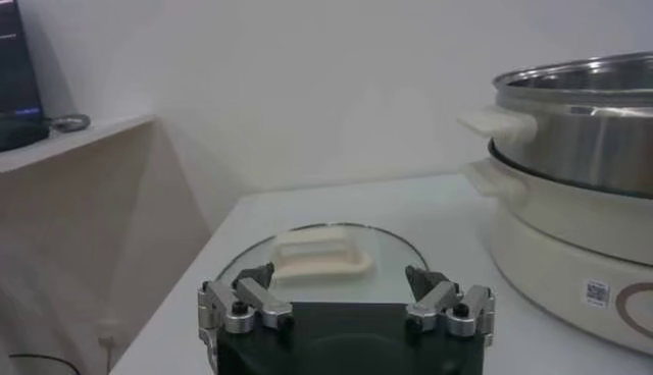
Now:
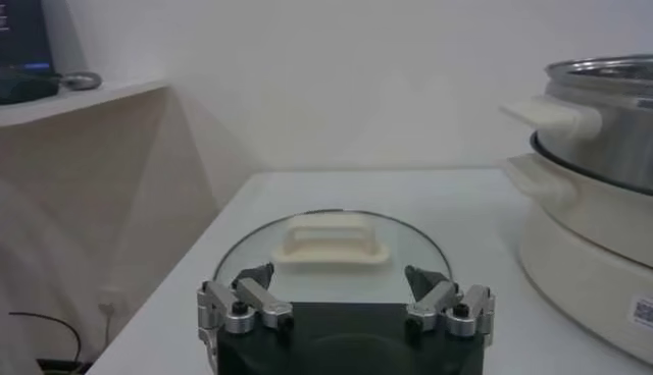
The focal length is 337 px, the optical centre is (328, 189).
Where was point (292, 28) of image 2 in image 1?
[268, 56]
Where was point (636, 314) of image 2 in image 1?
[588, 295]
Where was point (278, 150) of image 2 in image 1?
[264, 171]
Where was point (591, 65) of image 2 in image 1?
[535, 73]
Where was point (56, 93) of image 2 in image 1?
[47, 136]
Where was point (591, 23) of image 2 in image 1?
[542, 33]
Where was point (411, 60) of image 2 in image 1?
[382, 78]
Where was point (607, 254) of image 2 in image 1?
[559, 243]
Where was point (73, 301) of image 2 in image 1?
[73, 337]
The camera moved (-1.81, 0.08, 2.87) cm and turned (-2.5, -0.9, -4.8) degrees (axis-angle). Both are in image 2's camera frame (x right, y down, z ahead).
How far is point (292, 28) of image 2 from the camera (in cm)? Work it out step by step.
In image 1: (268, 56)
Lens distortion: small
Without the rotation = (268, 56) rotated by (2.5, 0.9, 4.8) degrees = (284, 35)
Parallax in x = 284 − 292 = -8 px, too small to triangulate
Estimated depth ≈ 61.1 cm
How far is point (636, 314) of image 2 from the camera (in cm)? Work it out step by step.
In image 1: (588, 295)
Lens distortion: small
Without the rotation = (588, 295) rotated by (2.5, 0.9, 4.8) degrees = (584, 302)
Parallax in x = 584 − 636 = -52 px
Pixels from centre = 584 − 328 = 256 px
Depth = (focal length × move right − pixels from centre × move ahead) ÷ parallax = (337 × (-1.81) − 256 × 2.87) ÷ (-52) = (-609.97 − 734.72) ÷ (-52) = -1344.69 ÷ (-52) = 25.9 cm
